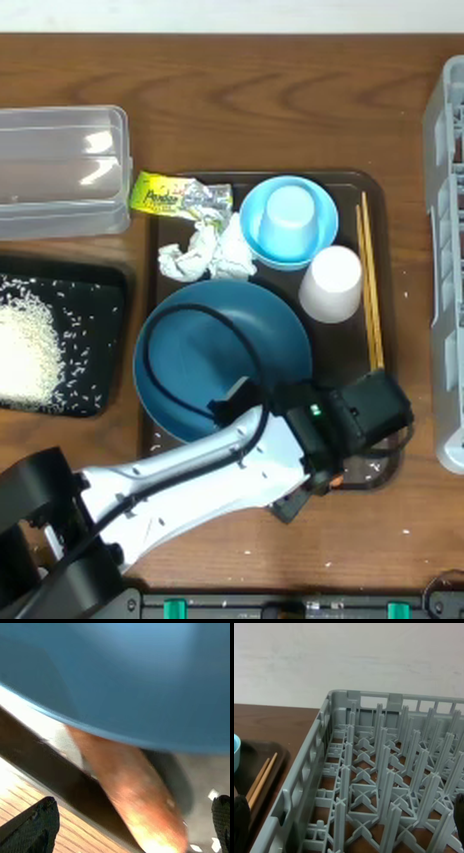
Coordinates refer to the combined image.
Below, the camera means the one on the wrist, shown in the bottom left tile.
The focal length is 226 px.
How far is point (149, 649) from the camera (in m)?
0.092
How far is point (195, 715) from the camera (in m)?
0.077
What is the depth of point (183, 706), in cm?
7.9
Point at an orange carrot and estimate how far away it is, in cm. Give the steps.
Pixel: (136, 790)
Edge pixels: (109, 799), (154, 770)
Apparent span = sqrt((154 - 109)^2 + (799 - 770)^2) = 54 px
Actual span ≈ 2.5 cm
Distance = focal length * actual span / apparent span = 226 * 2.5 / 54 = 10.5 cm
